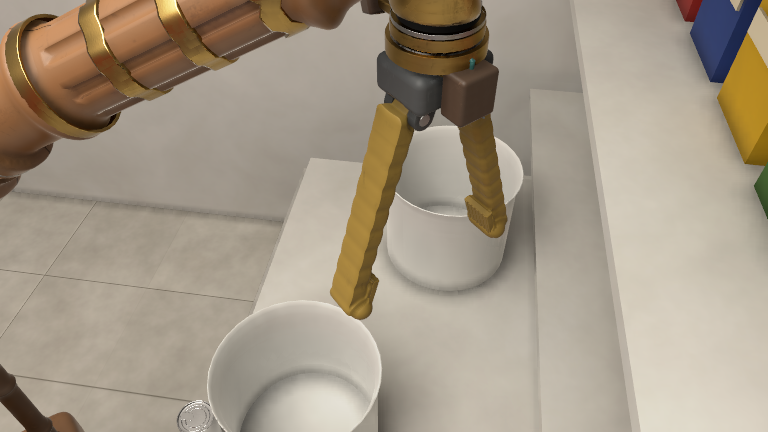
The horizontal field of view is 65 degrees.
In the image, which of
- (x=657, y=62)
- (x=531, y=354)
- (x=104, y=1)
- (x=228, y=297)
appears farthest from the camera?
(x=228, y=297)

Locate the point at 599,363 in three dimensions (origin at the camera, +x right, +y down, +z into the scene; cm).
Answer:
(44.5, 30.5, 124.3)

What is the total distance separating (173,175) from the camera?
2.615 meters

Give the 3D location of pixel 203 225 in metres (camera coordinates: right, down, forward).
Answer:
(-0.811, 0.043, 2.702)

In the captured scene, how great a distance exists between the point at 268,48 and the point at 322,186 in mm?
659

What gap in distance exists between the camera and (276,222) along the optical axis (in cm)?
271.6

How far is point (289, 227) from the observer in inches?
63.53

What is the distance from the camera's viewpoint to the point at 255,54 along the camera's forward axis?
212.1cm

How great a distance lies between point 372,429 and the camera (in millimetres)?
1081

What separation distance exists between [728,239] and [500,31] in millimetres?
1278

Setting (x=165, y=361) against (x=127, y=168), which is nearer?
(x=165, y=361)

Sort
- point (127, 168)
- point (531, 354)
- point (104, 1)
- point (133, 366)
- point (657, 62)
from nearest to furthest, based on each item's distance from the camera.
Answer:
point (104, 1) < point (657, 62) < point (531, 354) < point (133, 366) < point (127, 168)

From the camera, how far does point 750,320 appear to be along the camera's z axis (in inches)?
28.22

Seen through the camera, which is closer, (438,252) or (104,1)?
(104,1)

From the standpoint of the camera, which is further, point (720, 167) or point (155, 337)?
point (155, 337)

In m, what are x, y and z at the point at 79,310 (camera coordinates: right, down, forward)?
(-1.201, 0.373, 2.372)

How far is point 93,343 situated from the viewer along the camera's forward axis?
226.5cm

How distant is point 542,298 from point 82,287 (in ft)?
6.335

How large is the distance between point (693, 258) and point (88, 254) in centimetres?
245.4

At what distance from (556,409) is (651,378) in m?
0.547

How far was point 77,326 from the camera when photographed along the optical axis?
2319mm

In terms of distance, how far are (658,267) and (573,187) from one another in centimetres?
87.5

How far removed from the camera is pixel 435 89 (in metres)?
0.395
